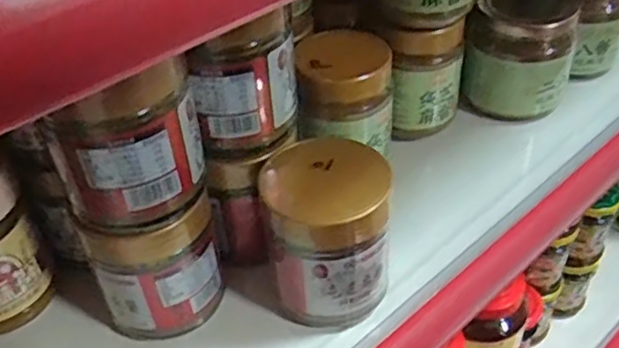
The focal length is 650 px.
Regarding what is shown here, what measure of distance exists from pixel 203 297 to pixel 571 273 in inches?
19.30

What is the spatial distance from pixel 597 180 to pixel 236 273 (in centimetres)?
30.8

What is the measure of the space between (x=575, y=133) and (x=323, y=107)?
332mm

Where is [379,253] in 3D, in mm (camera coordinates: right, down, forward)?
(42, 48, 387)

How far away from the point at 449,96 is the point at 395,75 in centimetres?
5.5

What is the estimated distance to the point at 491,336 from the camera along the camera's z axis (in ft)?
1.818

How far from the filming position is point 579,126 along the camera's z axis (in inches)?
26.21

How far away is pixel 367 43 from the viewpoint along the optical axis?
46.1cm

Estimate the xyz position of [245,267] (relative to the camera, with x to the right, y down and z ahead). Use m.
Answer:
(-0.044, 0.064, 0.443)

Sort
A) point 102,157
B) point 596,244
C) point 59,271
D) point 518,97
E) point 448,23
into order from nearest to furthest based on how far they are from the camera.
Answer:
point 102,157, point 59,271, point 448,23, point 518,97, point 596,244

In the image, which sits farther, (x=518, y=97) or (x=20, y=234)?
(x=518, y=97)

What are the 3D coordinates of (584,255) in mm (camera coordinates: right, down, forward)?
(304, 91, 712)

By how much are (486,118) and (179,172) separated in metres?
0.334

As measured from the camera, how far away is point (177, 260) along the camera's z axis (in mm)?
379

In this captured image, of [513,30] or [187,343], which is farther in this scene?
[513,30]

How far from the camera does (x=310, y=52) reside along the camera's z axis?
46.6 cm

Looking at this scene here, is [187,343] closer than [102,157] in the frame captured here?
No

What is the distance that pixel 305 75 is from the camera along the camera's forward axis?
17.99 inches

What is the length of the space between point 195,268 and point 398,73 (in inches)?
8.81

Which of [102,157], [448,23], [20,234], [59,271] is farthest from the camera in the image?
[448,23]

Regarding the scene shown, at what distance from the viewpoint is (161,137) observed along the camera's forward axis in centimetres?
32.3

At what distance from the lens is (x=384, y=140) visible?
492 mm

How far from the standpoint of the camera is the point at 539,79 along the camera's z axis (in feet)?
1.789
